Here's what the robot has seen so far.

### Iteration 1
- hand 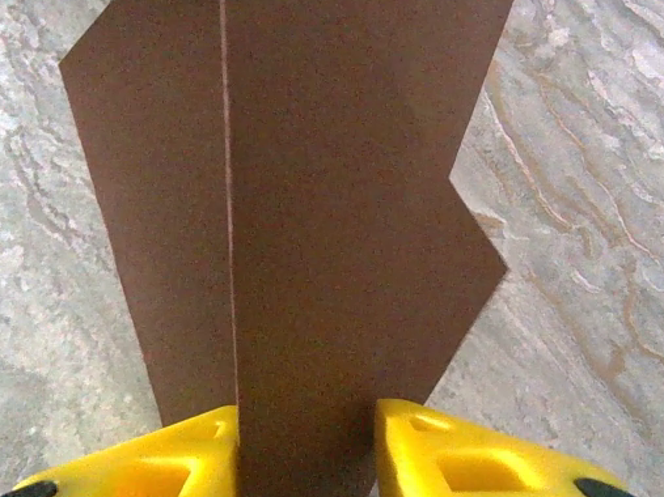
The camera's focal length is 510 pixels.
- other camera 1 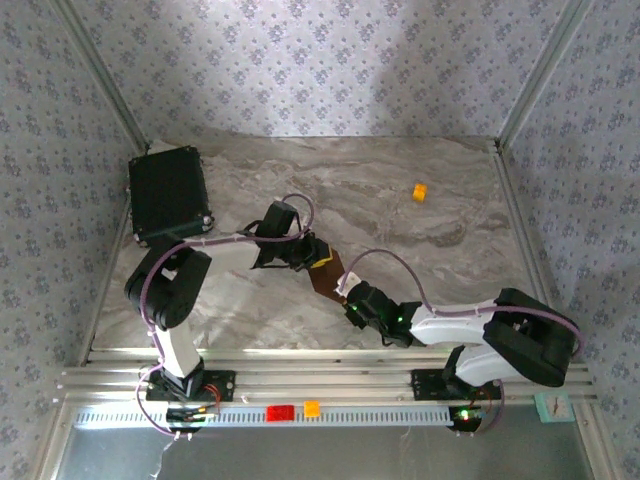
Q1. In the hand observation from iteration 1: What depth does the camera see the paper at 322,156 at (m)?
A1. 0.073

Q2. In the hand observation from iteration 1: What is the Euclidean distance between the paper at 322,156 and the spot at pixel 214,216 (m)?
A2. 0.044


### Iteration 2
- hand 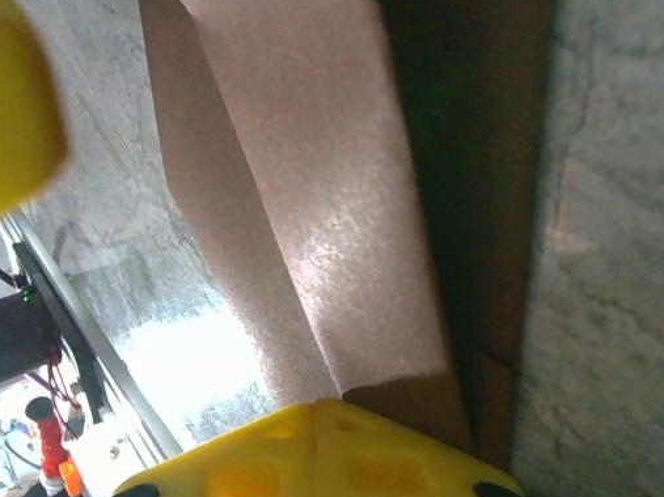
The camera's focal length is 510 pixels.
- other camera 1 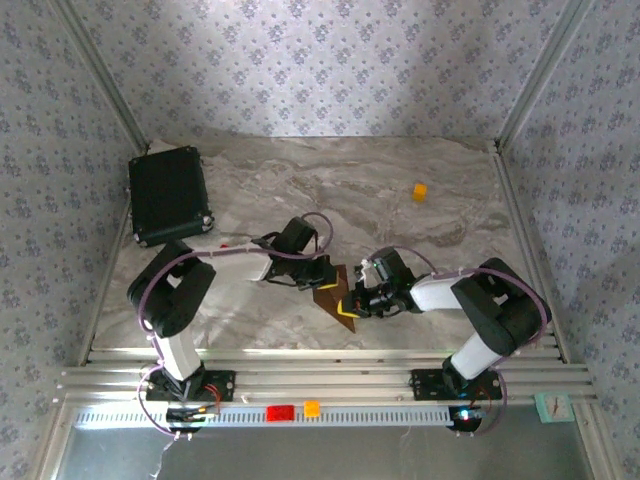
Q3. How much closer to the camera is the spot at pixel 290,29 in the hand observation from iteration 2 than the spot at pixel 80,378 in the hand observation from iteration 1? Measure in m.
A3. 0.031

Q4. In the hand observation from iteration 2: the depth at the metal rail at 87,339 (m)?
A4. 0.317

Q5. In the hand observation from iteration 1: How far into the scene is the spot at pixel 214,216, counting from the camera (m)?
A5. 0.110

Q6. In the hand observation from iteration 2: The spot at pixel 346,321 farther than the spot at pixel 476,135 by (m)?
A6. 0.025

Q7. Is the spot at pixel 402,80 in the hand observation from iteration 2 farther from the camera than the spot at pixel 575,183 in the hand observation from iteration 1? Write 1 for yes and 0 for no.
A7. 0

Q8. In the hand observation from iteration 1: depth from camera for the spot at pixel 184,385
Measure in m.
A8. 0.102

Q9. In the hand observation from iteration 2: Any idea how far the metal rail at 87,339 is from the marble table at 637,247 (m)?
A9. 0.332

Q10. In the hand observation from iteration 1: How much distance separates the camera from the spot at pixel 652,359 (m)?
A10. 0.133

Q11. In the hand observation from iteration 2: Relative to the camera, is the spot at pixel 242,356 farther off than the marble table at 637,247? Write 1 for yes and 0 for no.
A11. 1

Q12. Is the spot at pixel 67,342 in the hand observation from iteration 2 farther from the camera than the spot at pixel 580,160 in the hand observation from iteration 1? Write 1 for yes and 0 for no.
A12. 1

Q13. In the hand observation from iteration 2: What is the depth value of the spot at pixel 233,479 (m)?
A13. 0.072

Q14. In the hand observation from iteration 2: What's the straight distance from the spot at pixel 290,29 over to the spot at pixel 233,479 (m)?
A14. 0.062

